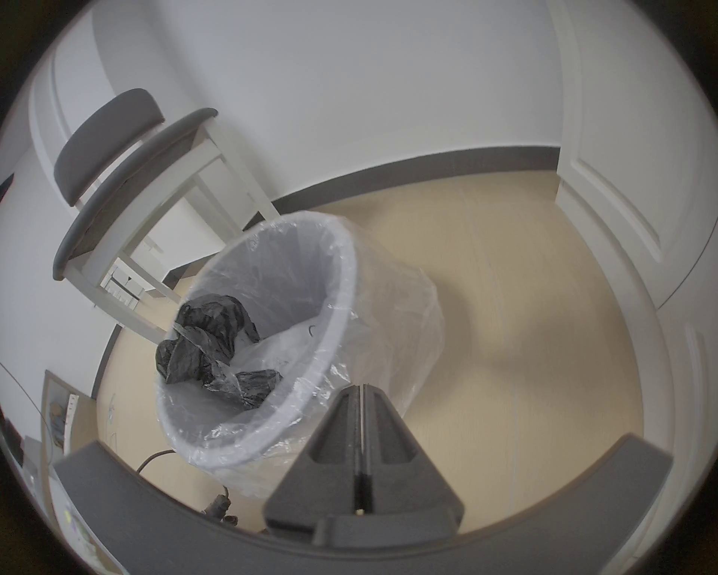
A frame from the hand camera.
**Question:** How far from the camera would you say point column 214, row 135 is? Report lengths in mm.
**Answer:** Roughly 231mm.

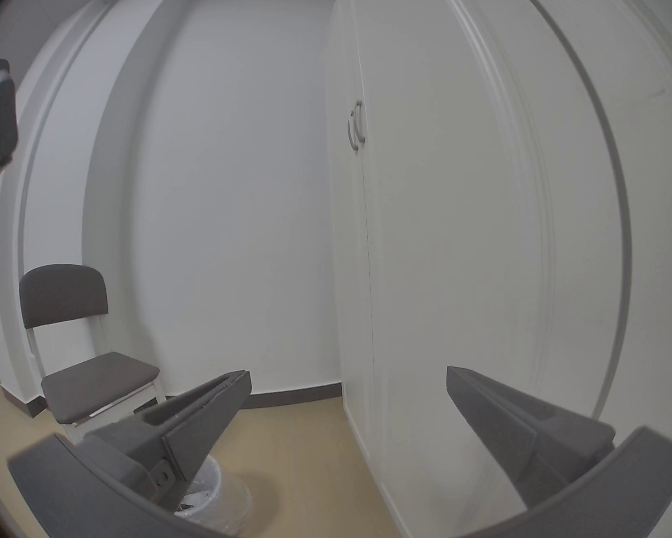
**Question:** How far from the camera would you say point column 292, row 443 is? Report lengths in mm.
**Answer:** Roughly 743mm.

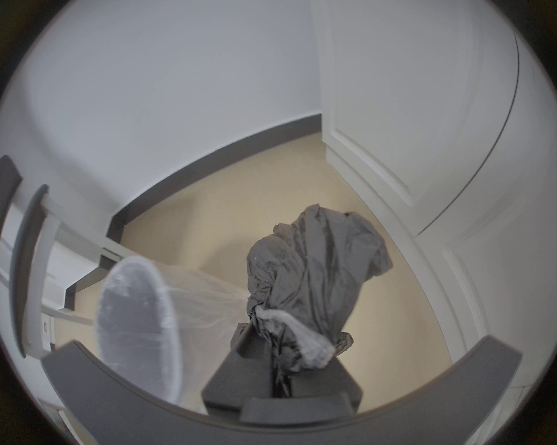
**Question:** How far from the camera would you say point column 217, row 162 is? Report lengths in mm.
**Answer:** Roughly 597mm.

